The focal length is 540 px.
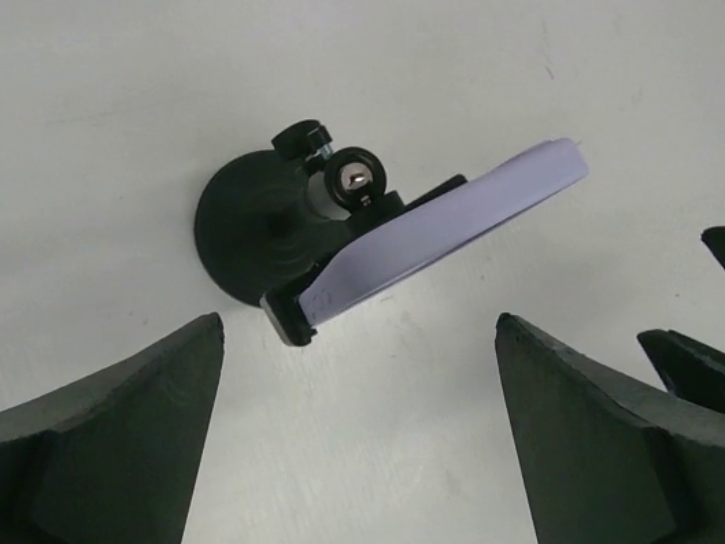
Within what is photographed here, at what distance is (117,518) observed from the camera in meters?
0.088

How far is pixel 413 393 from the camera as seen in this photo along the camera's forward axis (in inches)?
16.15

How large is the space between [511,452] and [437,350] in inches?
4.17

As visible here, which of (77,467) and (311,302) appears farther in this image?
(311,302)

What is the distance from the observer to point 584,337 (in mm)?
466

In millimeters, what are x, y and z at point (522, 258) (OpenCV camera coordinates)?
(135, -12, 452)

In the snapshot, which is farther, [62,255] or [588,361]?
[62,255]

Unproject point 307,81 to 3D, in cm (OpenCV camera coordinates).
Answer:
(-4.1, -14.4, 40.3)

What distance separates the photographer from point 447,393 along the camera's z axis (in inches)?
16.50

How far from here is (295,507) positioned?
0.375m

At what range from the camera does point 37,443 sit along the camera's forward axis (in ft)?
0.221

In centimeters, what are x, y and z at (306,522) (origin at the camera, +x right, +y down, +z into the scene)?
(-3.9, 17.5, 37.7)

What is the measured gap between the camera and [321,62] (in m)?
0.407

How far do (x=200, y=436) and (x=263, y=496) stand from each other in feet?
0.871

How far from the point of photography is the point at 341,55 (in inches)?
16.27

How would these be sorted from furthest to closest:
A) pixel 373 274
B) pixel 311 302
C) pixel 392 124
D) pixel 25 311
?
pixel 392 124
pixel 25 311
pixel 311 302
pixel 373 274

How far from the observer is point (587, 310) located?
0.469 m

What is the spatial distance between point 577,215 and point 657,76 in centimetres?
18.0

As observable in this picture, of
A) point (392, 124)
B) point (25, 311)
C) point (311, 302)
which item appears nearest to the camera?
point (311, 302)

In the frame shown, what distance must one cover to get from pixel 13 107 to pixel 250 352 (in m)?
0.219

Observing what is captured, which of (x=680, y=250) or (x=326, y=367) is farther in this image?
(x=680, y=250)

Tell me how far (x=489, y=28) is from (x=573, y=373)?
43.5cm
